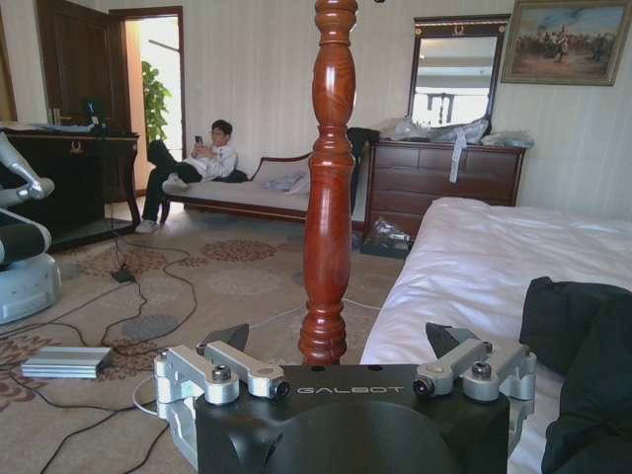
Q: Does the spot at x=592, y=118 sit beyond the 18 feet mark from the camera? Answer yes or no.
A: no
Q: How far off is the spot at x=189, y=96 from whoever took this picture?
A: 13.6 feet
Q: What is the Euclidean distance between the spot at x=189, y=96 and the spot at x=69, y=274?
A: 8.3 feet
